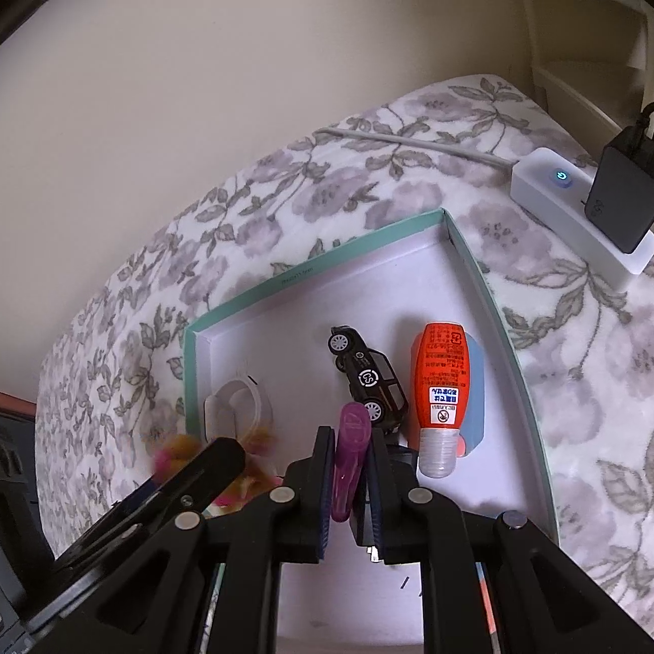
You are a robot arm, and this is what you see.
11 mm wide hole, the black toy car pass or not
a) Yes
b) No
b)
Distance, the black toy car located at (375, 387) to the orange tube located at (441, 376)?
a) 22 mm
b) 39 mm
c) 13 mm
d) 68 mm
b)
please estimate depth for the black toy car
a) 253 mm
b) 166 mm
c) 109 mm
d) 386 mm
b)
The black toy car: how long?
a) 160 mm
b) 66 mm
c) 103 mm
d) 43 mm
b)
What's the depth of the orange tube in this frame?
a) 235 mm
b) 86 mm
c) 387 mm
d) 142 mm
d)
